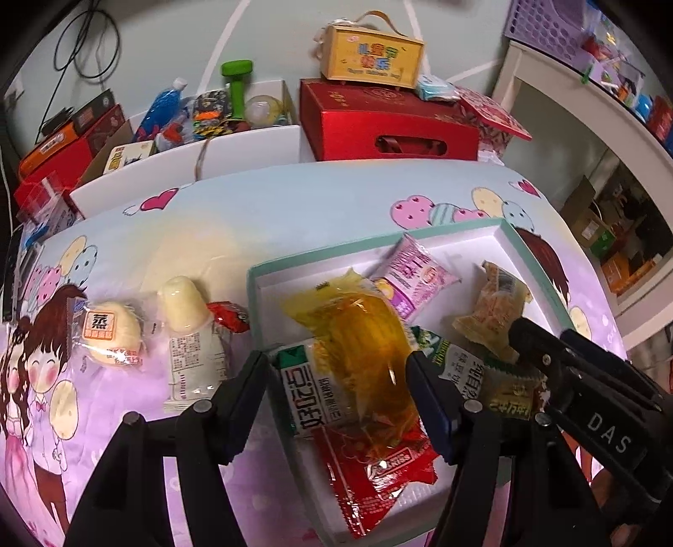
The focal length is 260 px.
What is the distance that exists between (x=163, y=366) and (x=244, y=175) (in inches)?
9.84

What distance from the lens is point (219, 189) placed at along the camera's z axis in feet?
0.932

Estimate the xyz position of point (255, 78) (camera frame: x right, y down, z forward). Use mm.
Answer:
(-186, -495, 432)

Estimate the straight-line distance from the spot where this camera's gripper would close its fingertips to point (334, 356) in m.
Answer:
0.030

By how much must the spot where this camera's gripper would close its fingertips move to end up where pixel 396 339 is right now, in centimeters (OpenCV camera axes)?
(3.3, -0.8, 0.1)

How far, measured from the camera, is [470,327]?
0.606ft

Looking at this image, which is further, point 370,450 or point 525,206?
point 525,206

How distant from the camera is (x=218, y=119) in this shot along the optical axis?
41.2 cm

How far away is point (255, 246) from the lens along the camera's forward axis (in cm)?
24.3

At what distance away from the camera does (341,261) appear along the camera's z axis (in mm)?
229

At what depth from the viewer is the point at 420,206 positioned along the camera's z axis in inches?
11.55

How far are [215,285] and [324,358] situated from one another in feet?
0.414

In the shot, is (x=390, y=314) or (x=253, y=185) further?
(x=253, y=185)

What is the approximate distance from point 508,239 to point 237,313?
12.01 inches

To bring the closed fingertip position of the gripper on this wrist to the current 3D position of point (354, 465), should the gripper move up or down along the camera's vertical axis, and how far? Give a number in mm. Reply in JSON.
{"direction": "down", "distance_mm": 60}

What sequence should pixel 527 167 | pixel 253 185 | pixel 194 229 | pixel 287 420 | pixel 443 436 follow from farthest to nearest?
pixel 527 167 > pixel 253 185 > pixel 194 229 > pixel 287 420 > pixel 443 436

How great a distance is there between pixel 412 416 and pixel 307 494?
0.098 metres

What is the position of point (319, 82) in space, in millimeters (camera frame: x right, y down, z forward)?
(-34, -448, 428)

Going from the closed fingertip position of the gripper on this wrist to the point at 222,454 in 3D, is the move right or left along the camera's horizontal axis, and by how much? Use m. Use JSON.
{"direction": "left", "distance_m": 0.034}

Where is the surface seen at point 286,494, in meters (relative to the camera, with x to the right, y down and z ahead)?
(-0.035, 0.145, 0.139)

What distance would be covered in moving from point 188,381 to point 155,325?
0.072m

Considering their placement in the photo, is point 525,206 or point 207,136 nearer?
point 525,206

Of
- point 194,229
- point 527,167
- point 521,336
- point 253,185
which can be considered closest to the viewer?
point 521,336

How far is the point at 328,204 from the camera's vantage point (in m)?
0.282

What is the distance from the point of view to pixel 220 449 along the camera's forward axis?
0.061 m

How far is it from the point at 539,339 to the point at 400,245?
0.464 feet

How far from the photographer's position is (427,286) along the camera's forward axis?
0.619 ft
